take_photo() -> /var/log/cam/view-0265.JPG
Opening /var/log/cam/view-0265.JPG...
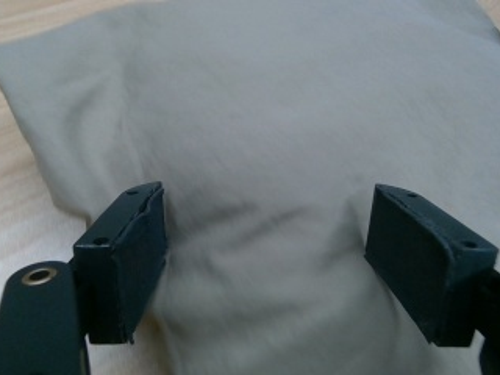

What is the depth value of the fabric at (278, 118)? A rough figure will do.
0.16 meters
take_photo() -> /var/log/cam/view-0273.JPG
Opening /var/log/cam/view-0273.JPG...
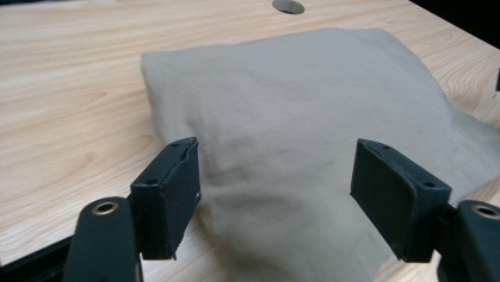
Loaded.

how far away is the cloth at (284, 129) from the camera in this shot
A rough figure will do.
0.19 meters
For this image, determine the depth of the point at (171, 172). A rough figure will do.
0.08 meters
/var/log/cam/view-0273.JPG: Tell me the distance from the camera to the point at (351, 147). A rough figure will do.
0.19 meters
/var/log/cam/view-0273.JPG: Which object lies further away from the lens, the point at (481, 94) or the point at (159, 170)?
The point at (481, 94)
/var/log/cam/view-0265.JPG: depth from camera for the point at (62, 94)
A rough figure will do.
0.16 meters
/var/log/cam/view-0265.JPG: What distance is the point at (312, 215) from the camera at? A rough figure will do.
0.13 meters
